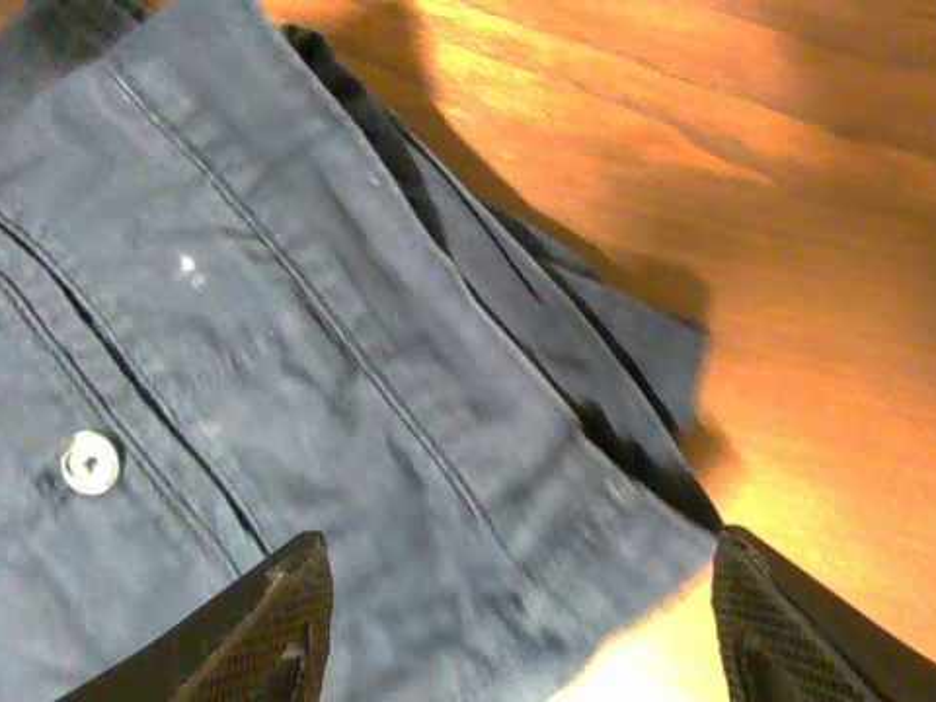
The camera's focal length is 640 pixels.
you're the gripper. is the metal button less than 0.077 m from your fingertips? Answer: no
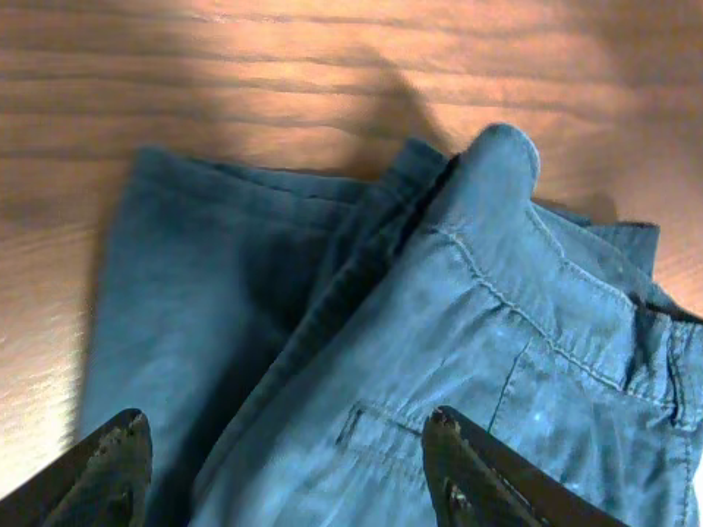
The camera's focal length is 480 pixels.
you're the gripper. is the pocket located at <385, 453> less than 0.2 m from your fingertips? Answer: yes
